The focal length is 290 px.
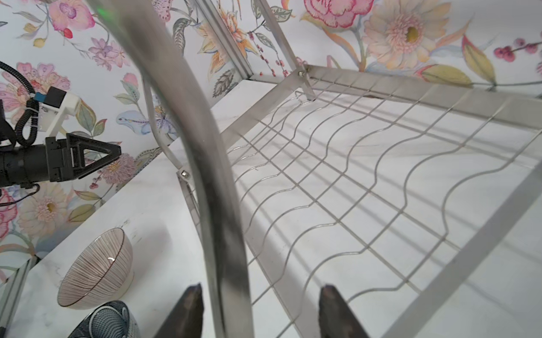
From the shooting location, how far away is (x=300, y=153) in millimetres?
437

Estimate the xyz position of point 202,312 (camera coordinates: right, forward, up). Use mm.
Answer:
(-24, 101, -45)

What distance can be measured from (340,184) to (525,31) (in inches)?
9.44

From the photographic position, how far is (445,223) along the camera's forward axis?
26.6cm

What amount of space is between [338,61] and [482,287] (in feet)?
1.34

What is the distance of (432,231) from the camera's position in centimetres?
26.5

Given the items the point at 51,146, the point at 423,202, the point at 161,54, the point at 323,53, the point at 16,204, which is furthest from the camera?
the point at 16,204

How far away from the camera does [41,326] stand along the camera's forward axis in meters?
0.50

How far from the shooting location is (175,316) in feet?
0.26

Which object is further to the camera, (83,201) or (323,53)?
(83,201)

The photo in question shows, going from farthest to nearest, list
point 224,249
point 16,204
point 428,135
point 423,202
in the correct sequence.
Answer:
1. point 16,204
2. point 428,135
3. point 423,202
4. point 224,249

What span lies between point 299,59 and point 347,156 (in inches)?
12.59

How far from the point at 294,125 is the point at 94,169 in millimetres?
336

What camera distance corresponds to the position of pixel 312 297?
11.36 inches

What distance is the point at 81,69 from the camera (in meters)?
0.66

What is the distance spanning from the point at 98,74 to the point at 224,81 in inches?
13.48

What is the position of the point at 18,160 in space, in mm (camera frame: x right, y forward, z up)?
(-378, 411, 13)

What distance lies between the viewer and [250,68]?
2.782 ft

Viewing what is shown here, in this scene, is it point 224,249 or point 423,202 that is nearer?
point 224,249

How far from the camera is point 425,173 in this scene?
0.31 meters

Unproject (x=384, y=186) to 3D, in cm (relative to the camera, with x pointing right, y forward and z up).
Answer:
(12.4, 32.5, -1.6)

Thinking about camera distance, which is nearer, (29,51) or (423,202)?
(423,202)

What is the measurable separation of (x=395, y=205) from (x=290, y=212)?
4.92 inches
